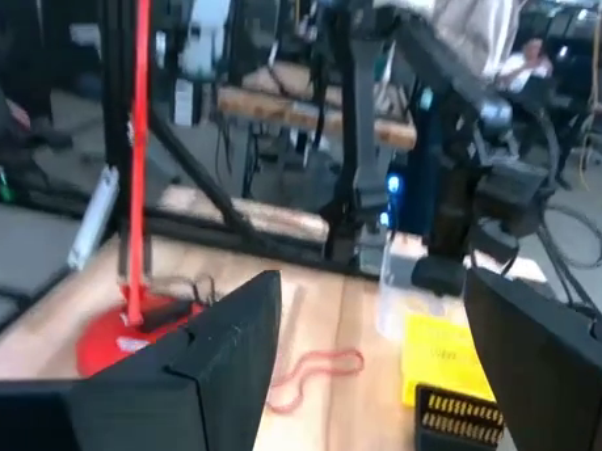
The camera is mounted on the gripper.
As viewed by the camera, the black basket at pixel (457, 418) sits, relative to the gripper fingers, on the right.
Going from the black basket at pixel (457, 418) to the yellow basket at pixel (440, 359) in camera left/right, up/down and forward/back terms: 0.008 metres to the left, 0.050 metres up and 0.049 metres forward.
